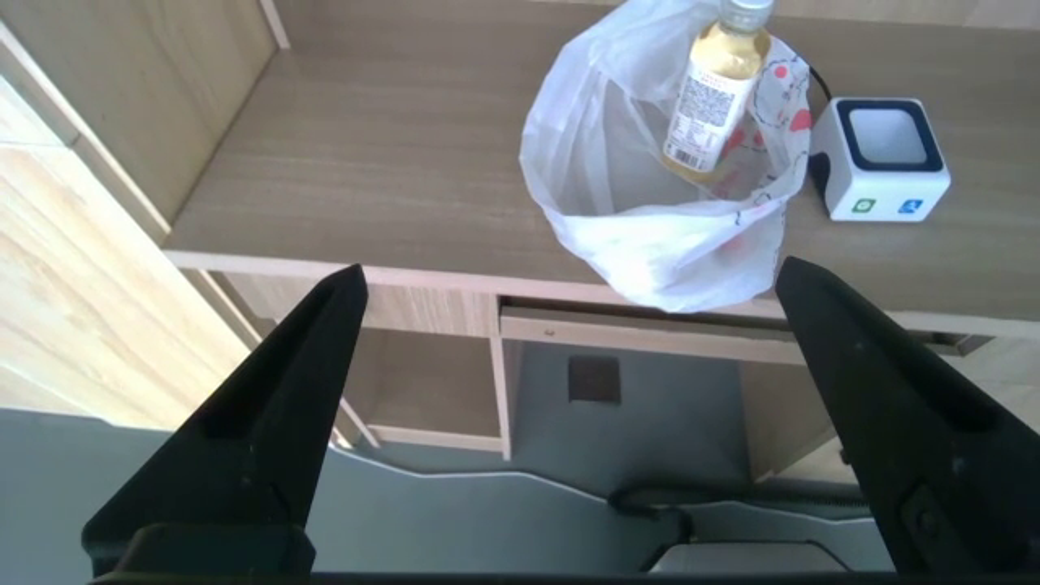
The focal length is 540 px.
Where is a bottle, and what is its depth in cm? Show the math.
Pixel: (732, 46)
Opposite edges: (687, 73), (749, 97)
Apparent size = √((749 - 687)² + (97 - 73)²) = 66 px
Physical size ≈ 5.8 cm
Depth = focal length · physical size / apparent size = 540 · 5.8 / 66 = 47.5 cm
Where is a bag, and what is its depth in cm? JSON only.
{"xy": [676, 238], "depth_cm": 42.2}
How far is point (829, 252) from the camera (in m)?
0.50
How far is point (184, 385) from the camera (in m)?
0.84
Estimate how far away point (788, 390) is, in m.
0.95
